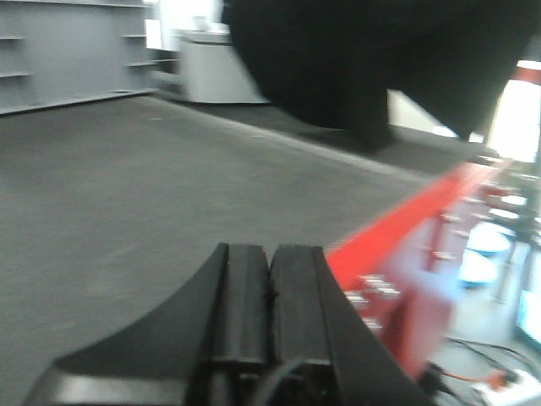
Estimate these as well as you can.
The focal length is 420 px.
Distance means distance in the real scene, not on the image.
Operator: Can you estimate how far the spot at pixel 165,359 is from the spot at pixel 259,69?
Robot: 81.1 centimeters
Operator: In terms of depth, which comes first from the camera: the spot at pixel 259,152 or the spot at pixel 165,359?
Robot: The spot at pixel 165,359
Operator: Which is closest to the camera between the spot at pixel 363,37 and the spot at pixel 177,264?
Robot: The spot at pixel 177,264
Operator: For this image, is the spot at pixel 259,69 less than 200 centimeters away from the camera? True or false?
Robot: True
Operator: Give me the range from the camera to the spot at pixel 132,247.
Robot: 41.9 centimeters
Operator: Estimate the camera's range to the spot at pixel 188,318.
Robot: 8.1 centimeters
Operator: Estimate the distance that separates the spot at pixel 259,152 and the spot at pixel 188,318.
Robot: 65.4 centimeters
